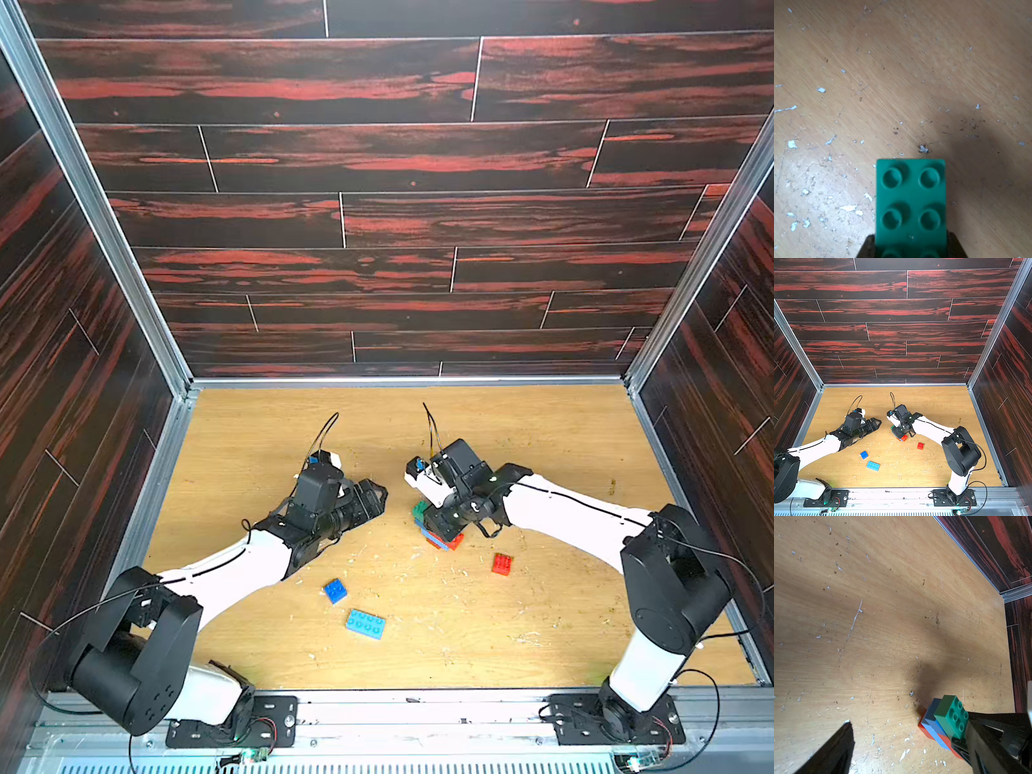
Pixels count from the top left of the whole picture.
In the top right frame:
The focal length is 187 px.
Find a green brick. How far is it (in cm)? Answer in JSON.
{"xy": [911, 201], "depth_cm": 8.2}
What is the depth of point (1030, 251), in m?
0.154
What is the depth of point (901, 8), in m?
0.162
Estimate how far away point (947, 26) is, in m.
0.159
